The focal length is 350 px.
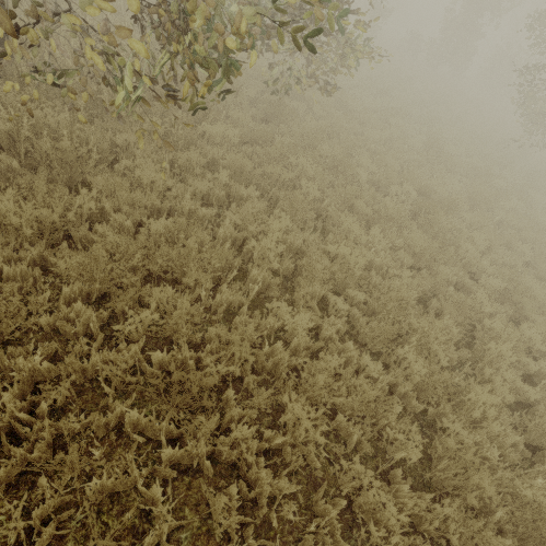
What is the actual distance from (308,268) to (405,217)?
339cm

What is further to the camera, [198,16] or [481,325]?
[481,325]

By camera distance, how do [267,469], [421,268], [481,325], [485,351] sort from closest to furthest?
[267,469]
[485,351]
[481,325]
[421,268]

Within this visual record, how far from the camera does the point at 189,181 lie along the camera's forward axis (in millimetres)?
6093

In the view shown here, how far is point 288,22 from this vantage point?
335cm

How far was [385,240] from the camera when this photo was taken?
7.22m

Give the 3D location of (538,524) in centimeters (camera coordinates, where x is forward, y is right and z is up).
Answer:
(359, 285, -271)

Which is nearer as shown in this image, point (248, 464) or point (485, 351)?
point (248, 464)

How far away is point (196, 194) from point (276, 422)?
3974 mm

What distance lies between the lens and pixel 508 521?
378cm

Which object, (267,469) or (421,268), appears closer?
(267,469)

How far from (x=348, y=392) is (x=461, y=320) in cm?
278

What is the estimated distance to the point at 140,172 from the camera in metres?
5.57

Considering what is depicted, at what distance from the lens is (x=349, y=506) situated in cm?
349

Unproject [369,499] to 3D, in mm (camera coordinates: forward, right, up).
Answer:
(3278, 932, -2197)

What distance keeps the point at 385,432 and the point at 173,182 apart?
199 inches

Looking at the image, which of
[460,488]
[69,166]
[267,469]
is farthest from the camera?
[69,166]

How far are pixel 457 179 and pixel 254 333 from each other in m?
10.4

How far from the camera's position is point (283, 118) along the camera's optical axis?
9635 millimetres

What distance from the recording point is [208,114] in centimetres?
758

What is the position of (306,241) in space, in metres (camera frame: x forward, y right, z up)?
(6.11, 0.59, 0.54)

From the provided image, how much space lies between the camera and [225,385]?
4.01 m

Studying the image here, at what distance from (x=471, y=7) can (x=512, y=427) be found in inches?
1191
